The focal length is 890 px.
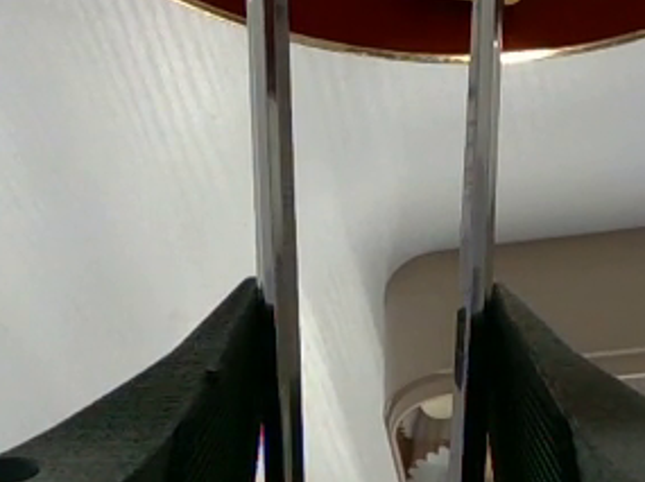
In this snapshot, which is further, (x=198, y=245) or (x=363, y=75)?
(x=198, y=245)

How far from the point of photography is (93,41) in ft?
0.833

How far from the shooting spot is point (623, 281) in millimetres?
273

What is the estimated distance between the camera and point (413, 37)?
222 mm

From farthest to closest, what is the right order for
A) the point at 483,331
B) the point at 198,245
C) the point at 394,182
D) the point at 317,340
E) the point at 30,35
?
the point at 317,340 → the point at 198,245 → the point at 394,182 → the point at 30,35 → the point at 483,331

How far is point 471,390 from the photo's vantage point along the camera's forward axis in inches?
5.31

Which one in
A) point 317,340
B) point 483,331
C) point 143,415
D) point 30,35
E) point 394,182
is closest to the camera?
point 143,415

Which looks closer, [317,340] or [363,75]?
[363,75]

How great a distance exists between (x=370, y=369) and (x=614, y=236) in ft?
0.354

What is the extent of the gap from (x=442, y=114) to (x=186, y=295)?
116mm

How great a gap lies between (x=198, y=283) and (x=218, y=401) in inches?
8.82

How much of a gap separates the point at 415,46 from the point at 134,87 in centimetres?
8.9

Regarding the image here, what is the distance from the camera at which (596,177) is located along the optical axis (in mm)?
276

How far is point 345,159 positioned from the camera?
27.7 centimetres

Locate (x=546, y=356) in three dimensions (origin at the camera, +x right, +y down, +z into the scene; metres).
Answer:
(0.027, 0.014, 0.105)

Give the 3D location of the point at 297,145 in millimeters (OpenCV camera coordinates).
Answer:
(-7, -29, 274)

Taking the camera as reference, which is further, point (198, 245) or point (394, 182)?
point (198, 245)

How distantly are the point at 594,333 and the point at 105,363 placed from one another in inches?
7.25

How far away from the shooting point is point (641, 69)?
0.249 m

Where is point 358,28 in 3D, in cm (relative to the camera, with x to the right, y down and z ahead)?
(0.9, -5.4, 22.2)

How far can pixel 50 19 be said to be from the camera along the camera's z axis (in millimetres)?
250

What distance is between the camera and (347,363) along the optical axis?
0.340 m

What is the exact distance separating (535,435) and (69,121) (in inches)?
8.62
